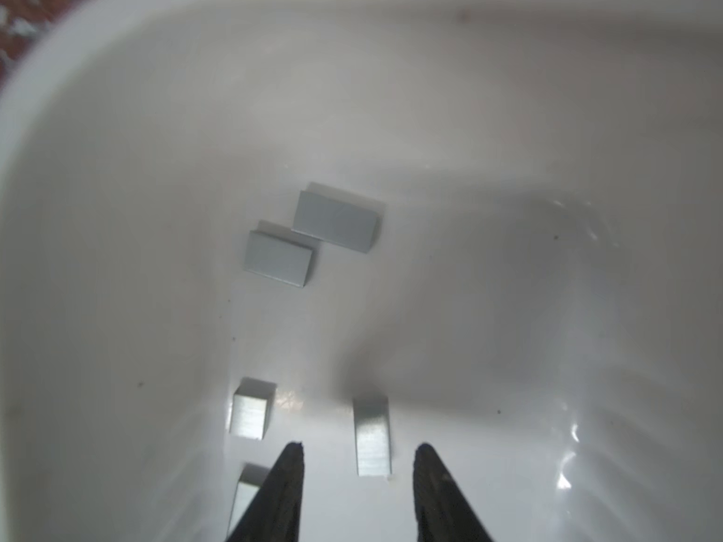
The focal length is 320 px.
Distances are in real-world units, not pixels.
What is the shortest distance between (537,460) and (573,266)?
0.232ft

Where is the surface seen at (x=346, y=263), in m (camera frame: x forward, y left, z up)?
(0.112, 0.005, 0.002)

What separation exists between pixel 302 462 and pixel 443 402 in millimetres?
58

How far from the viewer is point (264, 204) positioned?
0.355ft

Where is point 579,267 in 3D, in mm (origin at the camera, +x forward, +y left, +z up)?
(112, -76, 1)

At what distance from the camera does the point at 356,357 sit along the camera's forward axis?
117 mm

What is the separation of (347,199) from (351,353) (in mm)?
52

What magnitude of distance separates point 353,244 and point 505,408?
81 millimetres

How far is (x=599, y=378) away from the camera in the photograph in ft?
0.379

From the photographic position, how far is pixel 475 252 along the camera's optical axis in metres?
0.111

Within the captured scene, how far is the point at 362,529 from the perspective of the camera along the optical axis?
0.128 metres

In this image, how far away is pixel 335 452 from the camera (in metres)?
0.123

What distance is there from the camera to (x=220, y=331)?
0.115 meters

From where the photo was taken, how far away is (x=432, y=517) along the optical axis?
0.069 meters

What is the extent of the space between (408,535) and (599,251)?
0.126m

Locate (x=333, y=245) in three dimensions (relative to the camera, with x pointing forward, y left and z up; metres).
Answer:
(0.111, 0.010, 0.008)

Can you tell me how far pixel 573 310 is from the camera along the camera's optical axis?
0.114 meters

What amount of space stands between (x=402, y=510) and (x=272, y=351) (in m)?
0.081
